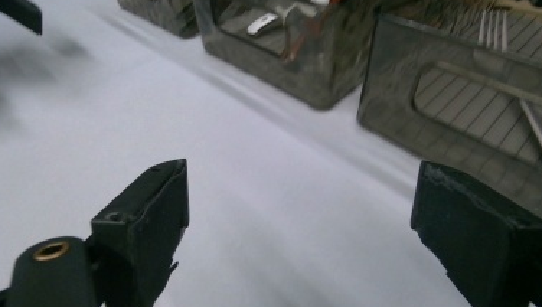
Q1. Please report how much more distance separates the camera from the surface at (x=240, y=146) than from the surface at (x=291, y=254).
A1. 5.5cm.

Q2. How much farther away does the surface at (x=92, y=162) sit than the surface at (x=170, y=301)?
A2. 6.6cm.

Q3. please estimate depth for the fork tines at pixel (x=493, y=28)
A3. 29.2cm.

Q4. Using depth, how far is the fork tines at pixel (x=493, y=28) from the surface at (x=240, y=146)?
A4. 26.8cm.

Q5. Tell me how far into the scene the surface at (x=531, y=25) sits, measured from the camera.
A5. 29.4cm.

Q6. How far into the scene is the surface at (x=242, y=280), counting from the camera?
A6. 14.9cm.

